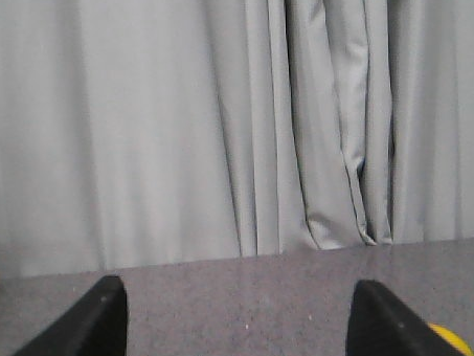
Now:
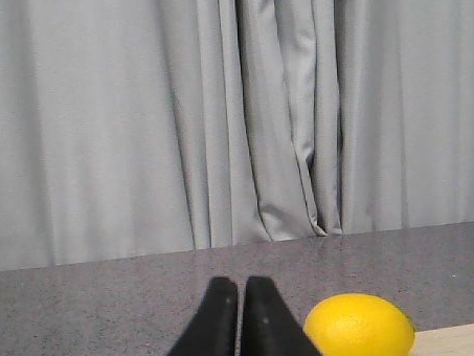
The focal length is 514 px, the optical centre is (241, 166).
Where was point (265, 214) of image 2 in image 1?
[312, 222]
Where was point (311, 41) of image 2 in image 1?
[363, 49]
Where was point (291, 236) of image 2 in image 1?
[339, 244]
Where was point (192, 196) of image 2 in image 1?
[238, 203]
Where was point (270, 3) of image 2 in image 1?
[321, 12]
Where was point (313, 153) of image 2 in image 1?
[363, 162]
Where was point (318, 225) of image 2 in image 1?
[367, 234]
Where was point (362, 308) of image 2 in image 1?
hidden
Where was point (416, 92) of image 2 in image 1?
[473, 98]
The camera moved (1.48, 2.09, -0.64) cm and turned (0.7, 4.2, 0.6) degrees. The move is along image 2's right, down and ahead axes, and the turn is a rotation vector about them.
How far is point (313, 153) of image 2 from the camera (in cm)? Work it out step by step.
Match in image 1: (363, 162)
Lens distortion: small
Corrected for the turn = (363, 162) rotated by (-0.7, -4.2, -0.6) degrees = (324, 167)
Shift in y = 167 - 153 = 14 px
Pixels from centre = 167 - 166 = 1 px
Depth = (focal length * move down - pixels from centre * move ahead) / shift = (514 * 2.09 - 1 * (-0.64)) / 14 = (1074.26 - (-0.64)) / 14 = 1074.9 / 14 = 76.8 cm
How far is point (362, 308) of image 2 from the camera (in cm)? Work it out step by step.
Match in image 1: hidden, so can't triangulate
Depth by eye: about 39.4 cm
